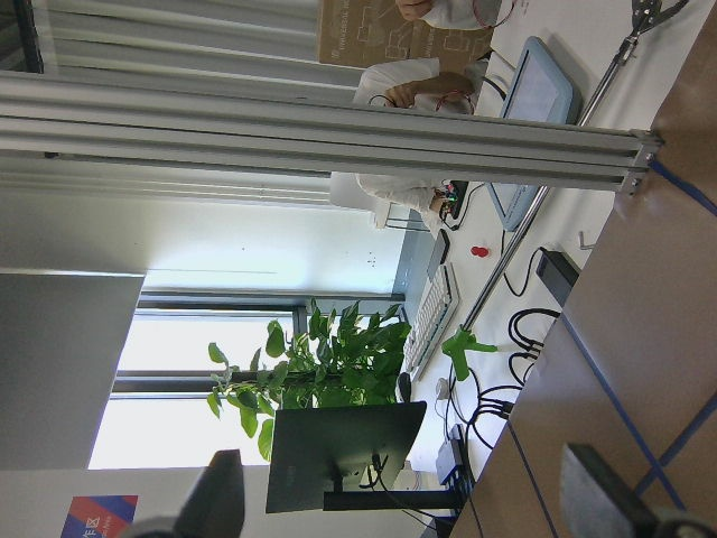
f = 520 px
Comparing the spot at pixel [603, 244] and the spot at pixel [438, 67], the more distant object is the spot at pixel [438, 67].
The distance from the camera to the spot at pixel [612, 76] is 700 mm.
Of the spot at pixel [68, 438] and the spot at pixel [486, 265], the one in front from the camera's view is the spot at pixel [486, 265].
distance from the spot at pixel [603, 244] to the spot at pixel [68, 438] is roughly 2977 mm
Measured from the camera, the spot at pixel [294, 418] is 1037 mm away.
